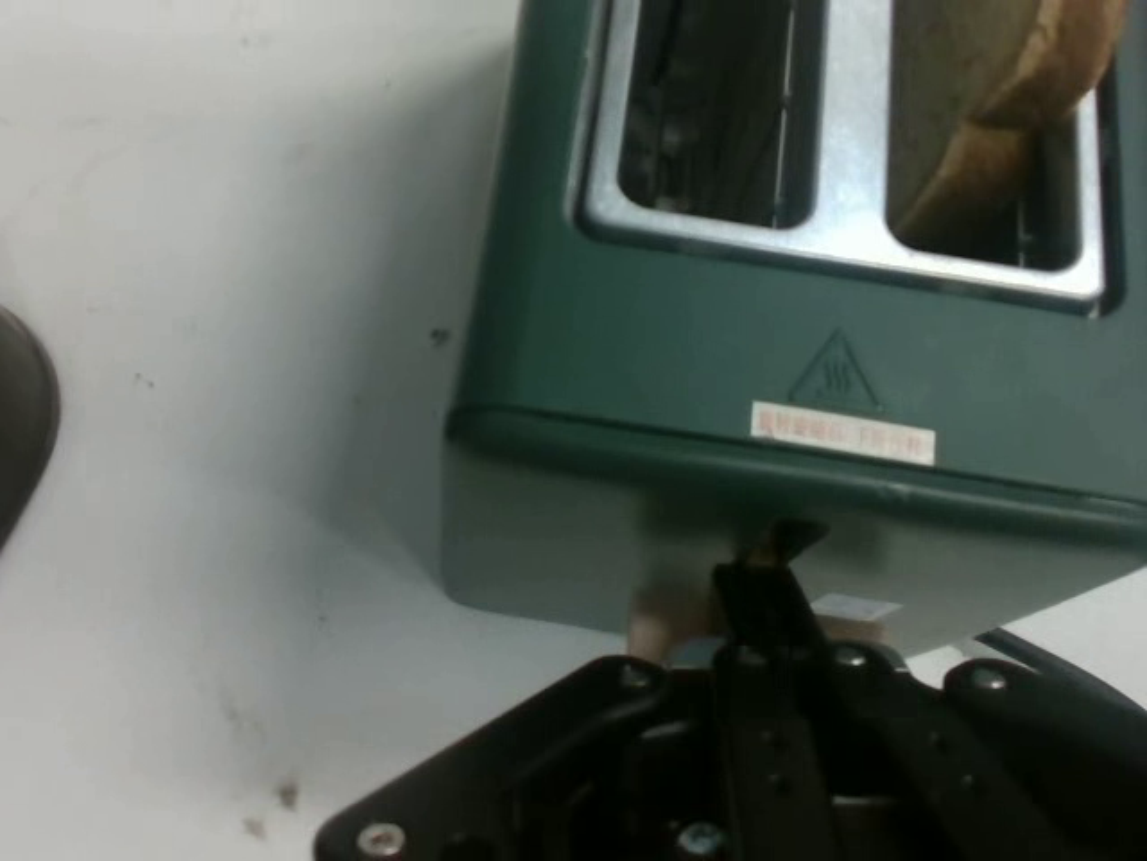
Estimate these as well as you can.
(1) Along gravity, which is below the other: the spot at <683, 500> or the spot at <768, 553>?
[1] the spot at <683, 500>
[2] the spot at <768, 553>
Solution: 2
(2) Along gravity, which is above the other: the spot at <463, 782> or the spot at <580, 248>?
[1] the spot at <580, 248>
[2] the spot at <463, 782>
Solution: 2
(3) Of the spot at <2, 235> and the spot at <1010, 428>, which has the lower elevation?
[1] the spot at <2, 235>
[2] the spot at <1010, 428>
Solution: 1
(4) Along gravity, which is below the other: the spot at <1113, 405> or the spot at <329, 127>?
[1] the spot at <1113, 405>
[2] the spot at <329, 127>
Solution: 2
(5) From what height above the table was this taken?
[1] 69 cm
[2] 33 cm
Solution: 2
